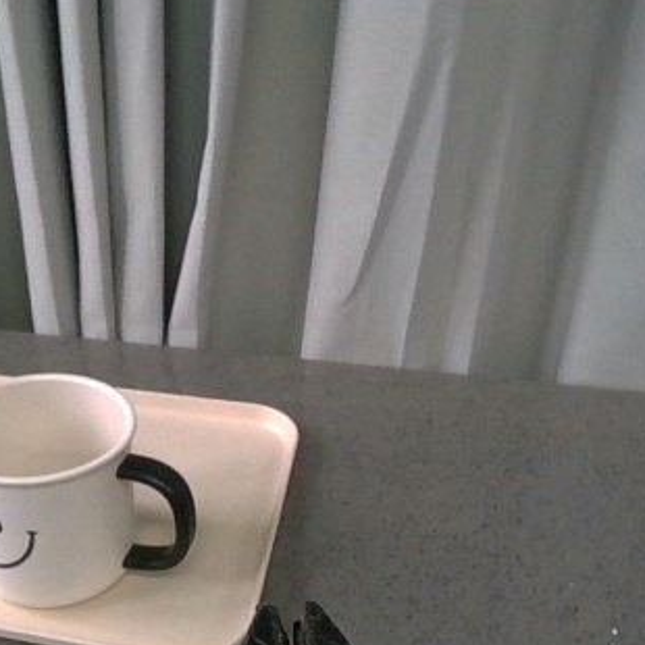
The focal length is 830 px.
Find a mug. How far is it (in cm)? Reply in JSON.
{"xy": [36, 448], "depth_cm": 44.4}
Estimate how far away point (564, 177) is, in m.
0.542
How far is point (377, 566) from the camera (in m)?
0.448
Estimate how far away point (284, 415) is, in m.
0.547
